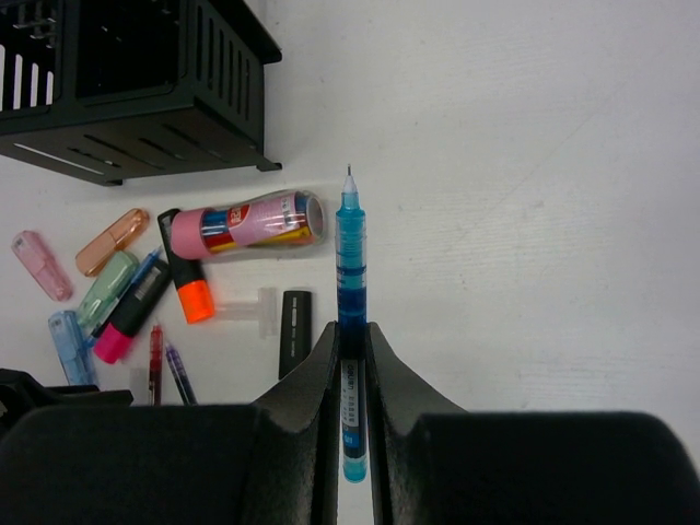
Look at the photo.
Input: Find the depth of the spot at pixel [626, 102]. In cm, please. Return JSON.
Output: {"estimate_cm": 31.6}
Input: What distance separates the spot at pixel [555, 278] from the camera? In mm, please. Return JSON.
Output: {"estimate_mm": 320}
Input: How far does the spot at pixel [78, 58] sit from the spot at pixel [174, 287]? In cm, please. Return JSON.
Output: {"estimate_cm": 19.5}
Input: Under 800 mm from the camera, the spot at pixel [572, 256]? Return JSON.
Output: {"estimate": true}
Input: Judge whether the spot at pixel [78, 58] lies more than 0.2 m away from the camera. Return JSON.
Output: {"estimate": true}
